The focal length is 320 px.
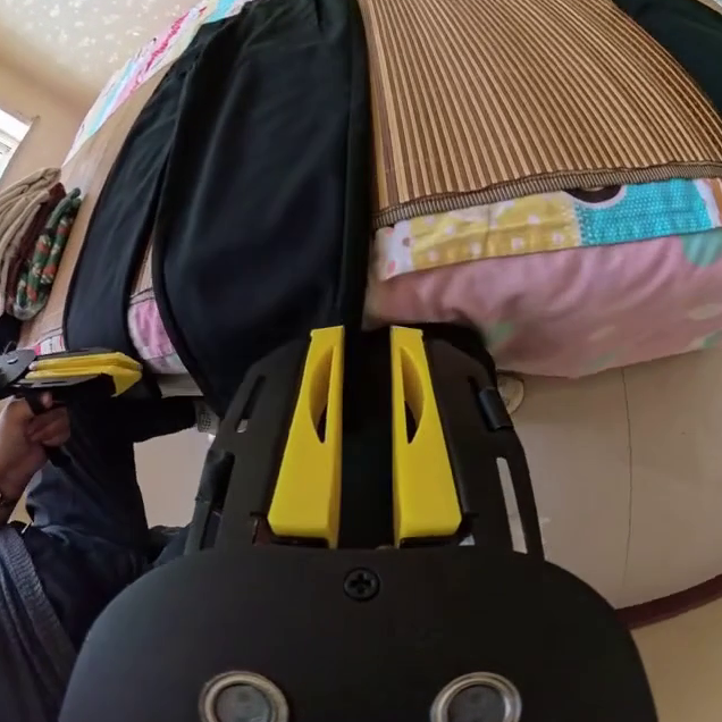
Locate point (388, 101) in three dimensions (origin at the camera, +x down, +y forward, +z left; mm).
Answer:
(-242, 238, -26)

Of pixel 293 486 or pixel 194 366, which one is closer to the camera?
pixel 293 486

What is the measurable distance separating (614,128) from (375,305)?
243 mm

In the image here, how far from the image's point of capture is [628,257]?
6.43 inches

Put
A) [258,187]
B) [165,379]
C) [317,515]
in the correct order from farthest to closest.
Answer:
[165,379] → [258,187] → [317,515]

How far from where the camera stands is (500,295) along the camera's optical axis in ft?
0.679

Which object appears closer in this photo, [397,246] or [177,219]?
[397,246]

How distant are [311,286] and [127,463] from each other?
1.741ft

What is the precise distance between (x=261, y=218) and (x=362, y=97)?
0.161 meters

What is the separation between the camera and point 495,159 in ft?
0.638

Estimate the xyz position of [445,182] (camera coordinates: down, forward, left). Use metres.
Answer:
(-0.131, 0.207, -0.063)

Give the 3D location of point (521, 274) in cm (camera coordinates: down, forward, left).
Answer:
(-5.7, 19.4, -10.9)

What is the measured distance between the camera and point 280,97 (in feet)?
0.934

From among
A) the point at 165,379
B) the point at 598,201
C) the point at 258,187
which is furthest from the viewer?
the point at 165,379

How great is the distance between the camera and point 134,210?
0.366 metres

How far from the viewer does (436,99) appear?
22.2 centimetres

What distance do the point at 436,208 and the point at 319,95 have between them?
20.5cm

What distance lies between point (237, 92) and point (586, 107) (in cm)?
41.4

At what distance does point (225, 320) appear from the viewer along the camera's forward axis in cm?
25.9

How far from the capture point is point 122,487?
0.436 m

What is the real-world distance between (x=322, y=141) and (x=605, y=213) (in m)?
0.241

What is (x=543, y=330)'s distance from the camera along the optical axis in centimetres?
23.3

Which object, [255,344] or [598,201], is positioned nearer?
[598,201]
